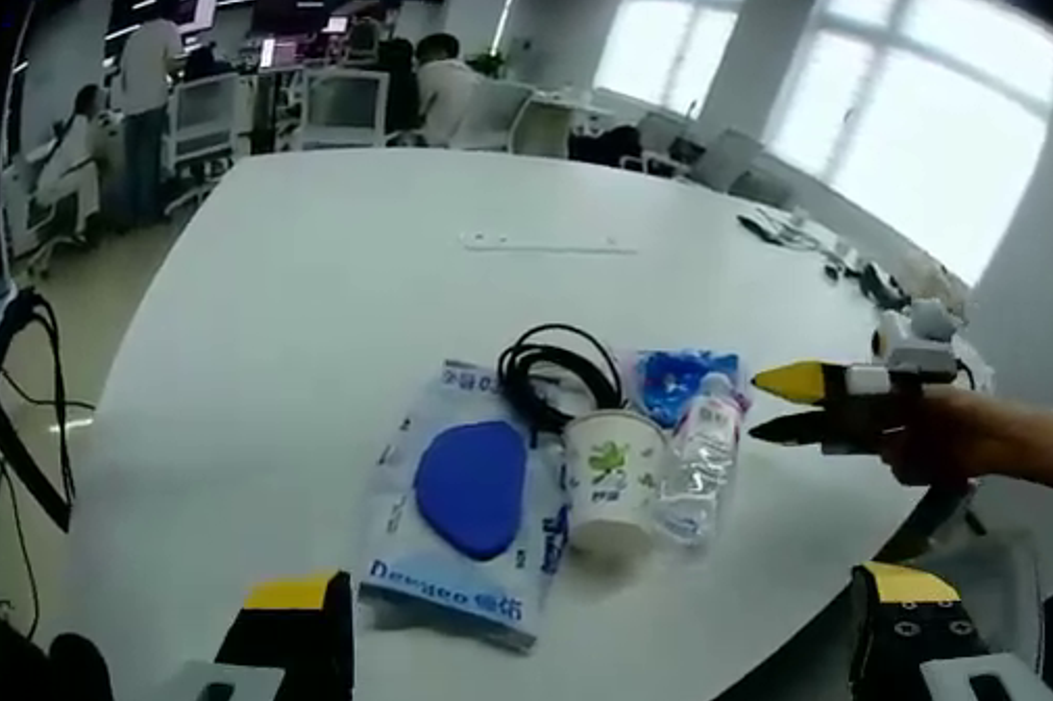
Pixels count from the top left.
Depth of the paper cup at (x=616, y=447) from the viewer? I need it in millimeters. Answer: about 282 mm
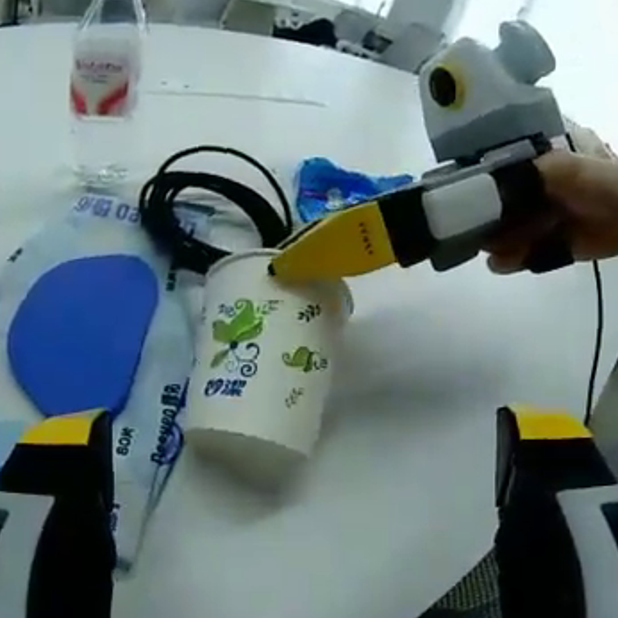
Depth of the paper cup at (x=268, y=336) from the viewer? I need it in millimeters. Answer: about 148 mm
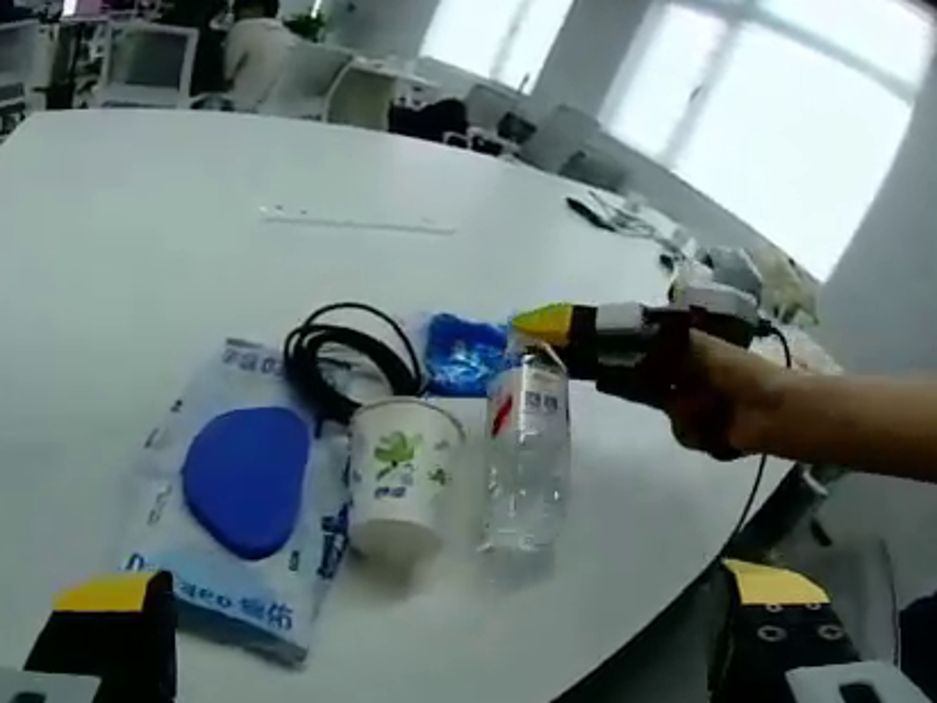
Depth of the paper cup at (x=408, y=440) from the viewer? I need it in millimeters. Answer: about 272 mm
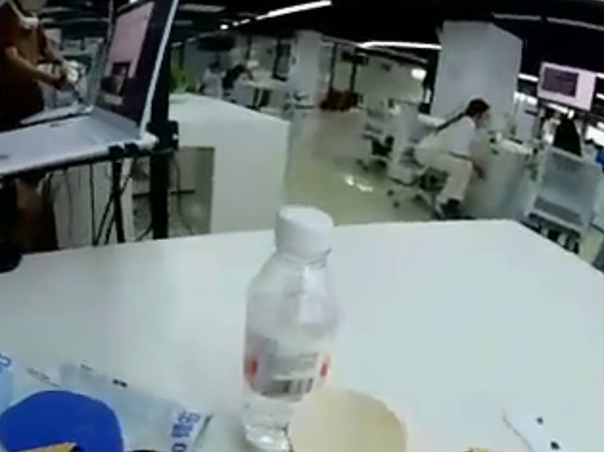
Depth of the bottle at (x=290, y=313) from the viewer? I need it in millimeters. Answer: about 226 mm
